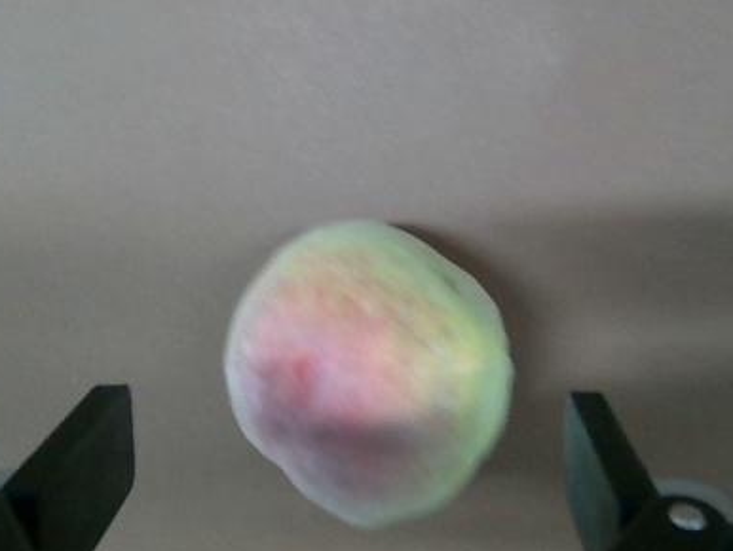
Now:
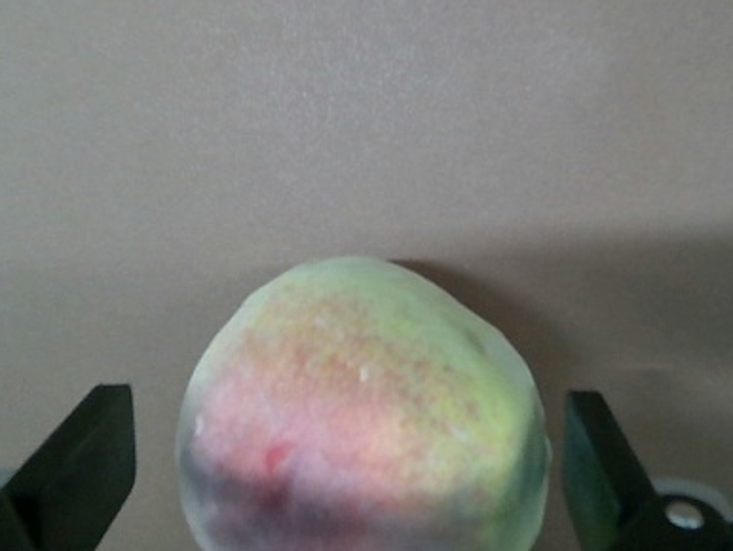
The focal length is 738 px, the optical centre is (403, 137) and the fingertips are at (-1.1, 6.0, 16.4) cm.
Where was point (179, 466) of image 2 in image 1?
[231, 377]
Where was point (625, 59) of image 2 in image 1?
[580, 61]
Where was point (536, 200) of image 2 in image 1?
[507, 175]
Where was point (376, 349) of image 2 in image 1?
[376, 289]
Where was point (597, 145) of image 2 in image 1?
[556, 130]
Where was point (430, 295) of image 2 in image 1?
[417, 249]
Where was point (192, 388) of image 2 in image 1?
[238, 319]
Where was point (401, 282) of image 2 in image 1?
[396, 239]
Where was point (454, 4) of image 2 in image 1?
[438, 15]
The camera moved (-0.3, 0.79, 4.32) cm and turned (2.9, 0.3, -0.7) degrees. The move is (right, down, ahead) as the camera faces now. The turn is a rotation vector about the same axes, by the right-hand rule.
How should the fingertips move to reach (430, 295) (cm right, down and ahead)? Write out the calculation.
Match in image 1: (417, 249)
Lens distortion: small
With the camera's turn undone = (417, 249) rotated by (-2.9, -0.3, 0.7) degrees = (412, 288)
Parallax in x = 412 − 430 = -18 px
Pixels from centre = 412 − 403 = 9 px
Depth = (focal length × move right − pixels from centre × move ahead) / parallax = (738 × (-0.3) − 9 × 4.32) / (-18) = (-221.4 − 38.88) / (-18) = -260.28 / (-18) = 14.5 cm
Right of the camera = (x − centre x) × depth / focal length = (430 − 403) × 14.5 / 738 = 0.5 cm
Down from the camera = (y − centre y) × depth / focal length = (295 − 137) × 14.5 / 738 = 3.1 cm
Offset = (right, down, depth) − fingertips = (0.5, 3.1, 14.5) − (-1.1, 6.0, 16.4) = (1.6, -2.9, -1.9) cm
Would the fingertips close on that exact spot? no
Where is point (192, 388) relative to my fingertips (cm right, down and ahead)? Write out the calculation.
Match in image 1: (238, 319)
Lens distortion: small
With the camera's turn undone = (238, 319) rotated by (-2.9, -0.3, 0.7) degrees = (229, 357)
Parallax in x = 229 − 192 = 37 px
Pixels from centre = 229 − 403 = -174 px
Depth = (focal length × move right − pixels from centre × move ahead) / parallax = (738 × (-0.3) − (-174) × 4.32) / 37 = (-221.4 − (-751.68)) / 37 = 530.28 / 37 = 14.3 cm
Right of the camera = (x − centre x) × depth / focal length = (192 − 403) × 14.3 / 738 = -4.1 cm
Down from the camera = (y − centre y) × depth / focal length = (388 − 137) × 14.3 / 738 = 4.9 cm
Offset = (right, down, depth) − fingertips = (-4.1, 4.9, 14.3) − (-1.1, 6.0, 16.4) = (-3.0, -1.1, -2.1) cm
Would the fingertips close on that exact spot? maybe
